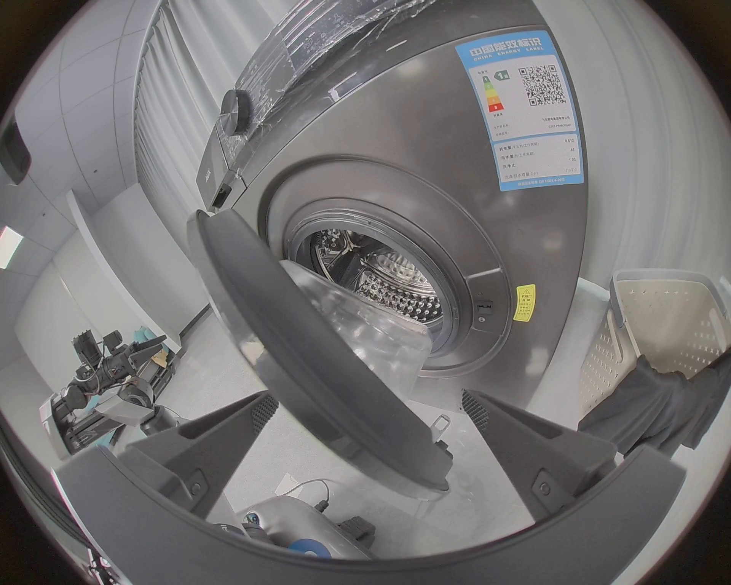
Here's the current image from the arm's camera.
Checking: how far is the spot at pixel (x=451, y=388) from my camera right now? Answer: about 417 millimeters
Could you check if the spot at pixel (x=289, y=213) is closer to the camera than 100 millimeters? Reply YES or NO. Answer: NO
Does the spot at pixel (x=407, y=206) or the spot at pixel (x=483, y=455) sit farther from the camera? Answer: the spot at pixel (x=483, y=455)
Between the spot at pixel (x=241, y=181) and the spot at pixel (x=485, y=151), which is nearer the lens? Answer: the spot at pixel (x=485, y=151)
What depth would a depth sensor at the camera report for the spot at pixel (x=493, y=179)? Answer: about 127 millimeters
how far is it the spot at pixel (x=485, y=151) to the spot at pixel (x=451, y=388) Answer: about 462 millimeters
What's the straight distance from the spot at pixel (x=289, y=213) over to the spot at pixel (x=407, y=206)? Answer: about 188 millimeters
